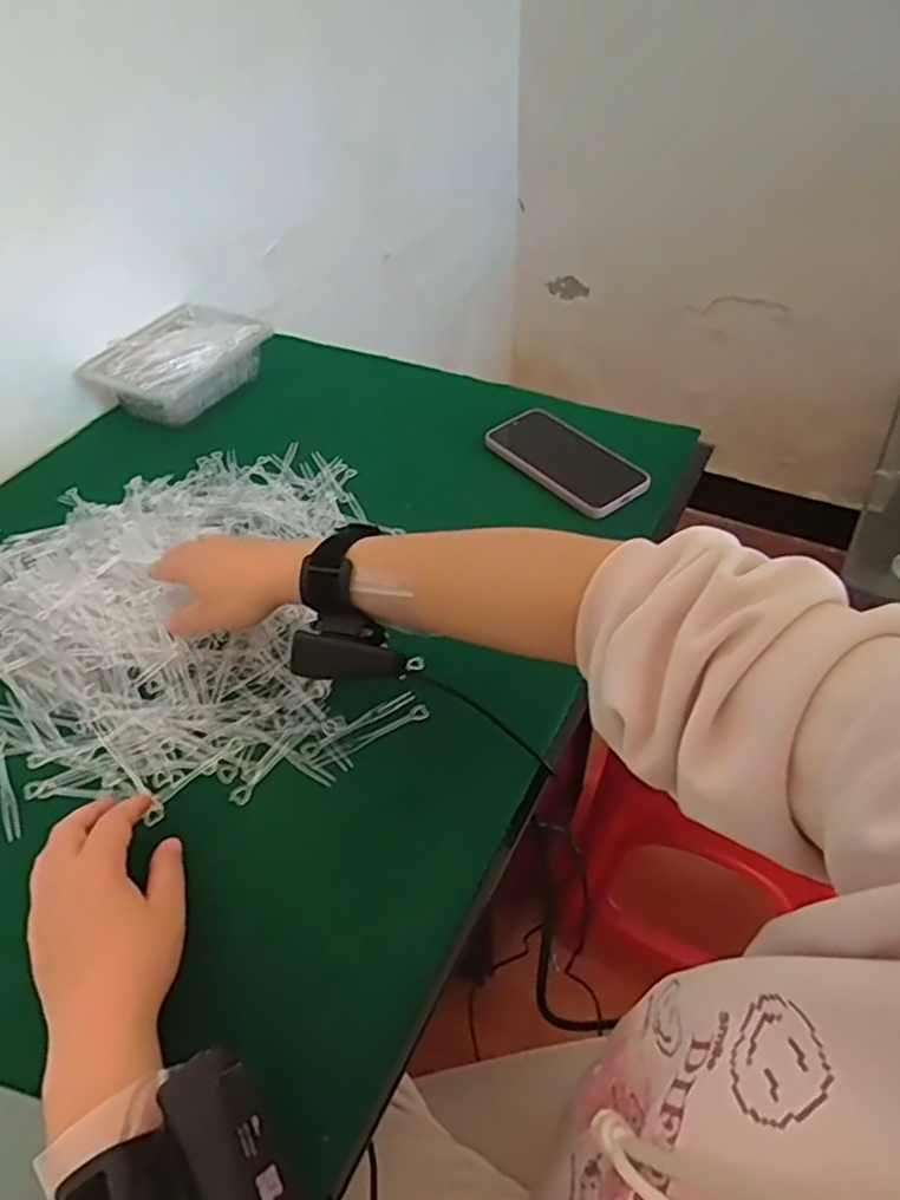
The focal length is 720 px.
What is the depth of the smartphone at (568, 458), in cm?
69.7
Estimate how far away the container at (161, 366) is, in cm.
80.2
